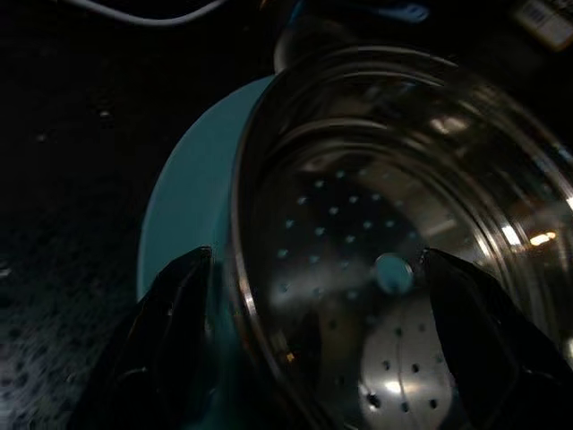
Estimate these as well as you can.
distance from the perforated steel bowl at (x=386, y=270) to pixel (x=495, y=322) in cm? about 8.8 cm
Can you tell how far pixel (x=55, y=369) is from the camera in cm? about 13.0 cm
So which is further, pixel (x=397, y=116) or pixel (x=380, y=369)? pixel (x=397, y=116)
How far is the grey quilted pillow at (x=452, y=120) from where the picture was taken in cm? no grey quilted pillow in view
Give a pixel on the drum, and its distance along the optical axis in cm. can't see any drum
